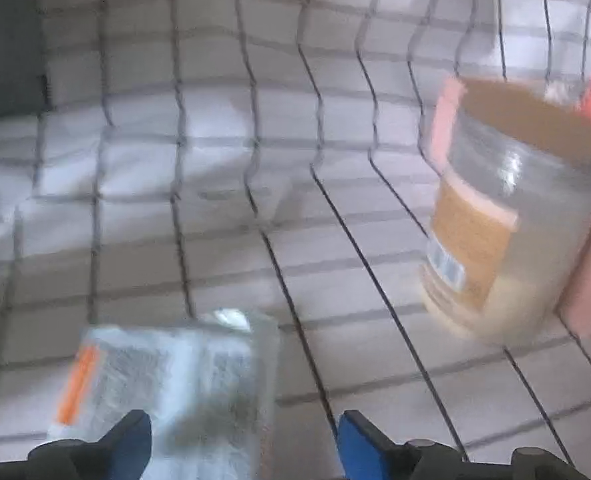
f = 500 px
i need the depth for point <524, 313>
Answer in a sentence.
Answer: That's 198 mm.
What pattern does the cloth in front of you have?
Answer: The white cloth has a grid of dark lines.
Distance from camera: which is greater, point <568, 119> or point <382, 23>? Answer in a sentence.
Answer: That's point <382, 23>.
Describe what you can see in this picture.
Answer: A pale, flat packet-like item with an orange mark and a clear container with an orange-brown label sit on a white cloth with dark grid lines, with gripper fingertips visible along the bottom edge.
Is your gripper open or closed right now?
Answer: It is open.
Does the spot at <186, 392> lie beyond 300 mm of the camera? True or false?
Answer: False.
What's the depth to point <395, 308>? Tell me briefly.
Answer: Somewhere near 236 mm.
